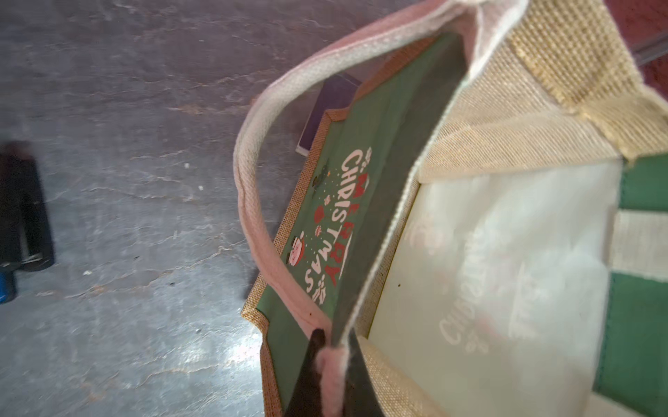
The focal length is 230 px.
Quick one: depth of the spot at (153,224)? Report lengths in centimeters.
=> 26.5 cm
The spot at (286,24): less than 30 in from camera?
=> yes
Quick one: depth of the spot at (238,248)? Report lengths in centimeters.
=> 28.8 cm
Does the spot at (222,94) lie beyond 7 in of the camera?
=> yes
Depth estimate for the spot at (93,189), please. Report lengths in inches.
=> 9.9 in
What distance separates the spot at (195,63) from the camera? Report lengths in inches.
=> 11.4 in
